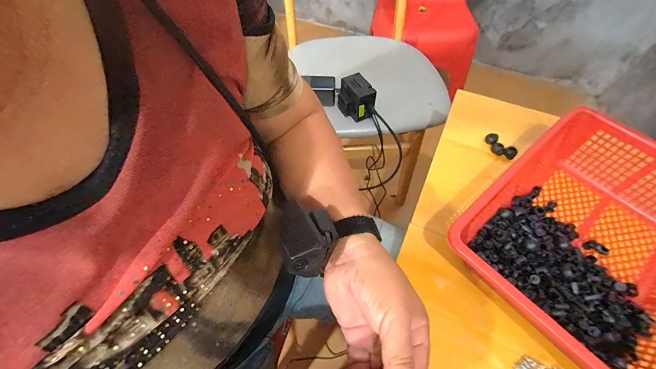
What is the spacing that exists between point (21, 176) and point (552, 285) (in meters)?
0.430

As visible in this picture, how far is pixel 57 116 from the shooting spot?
0.445 ft

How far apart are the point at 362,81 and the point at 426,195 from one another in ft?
1.020

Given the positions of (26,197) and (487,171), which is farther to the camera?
(487,171)

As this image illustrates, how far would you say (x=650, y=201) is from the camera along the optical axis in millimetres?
355

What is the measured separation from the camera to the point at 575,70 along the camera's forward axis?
1207 mm

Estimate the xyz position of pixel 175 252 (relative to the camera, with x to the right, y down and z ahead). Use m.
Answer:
(-0.105, 0.046, 0.190)

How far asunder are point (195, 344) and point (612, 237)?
49.0 centimetres

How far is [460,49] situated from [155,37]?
1129 mm

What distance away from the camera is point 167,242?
173 mm

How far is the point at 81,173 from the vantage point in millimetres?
146

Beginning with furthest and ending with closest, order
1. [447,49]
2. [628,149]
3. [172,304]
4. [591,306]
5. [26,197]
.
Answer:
[447,49]
[628,149]
[591,306]
[172,304]
[26,197]

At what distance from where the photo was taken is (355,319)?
236 millimetres

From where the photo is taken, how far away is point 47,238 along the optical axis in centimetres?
13.2

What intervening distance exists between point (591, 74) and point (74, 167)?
1.713m

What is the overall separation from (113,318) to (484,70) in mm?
1567

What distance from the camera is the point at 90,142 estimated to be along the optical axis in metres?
0.146

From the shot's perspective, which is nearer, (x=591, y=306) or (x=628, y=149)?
(x=591, y=306)

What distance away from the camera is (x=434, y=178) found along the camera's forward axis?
1.331 feet

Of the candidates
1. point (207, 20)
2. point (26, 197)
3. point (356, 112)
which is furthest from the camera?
point (356, 112)

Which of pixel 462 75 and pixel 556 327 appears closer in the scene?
pixel 556 327

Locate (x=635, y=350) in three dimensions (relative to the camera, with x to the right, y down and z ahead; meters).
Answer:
(0.301, 0.162, 0.269)

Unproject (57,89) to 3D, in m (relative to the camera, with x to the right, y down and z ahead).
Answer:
(-0.131, -0.046, 0.134)
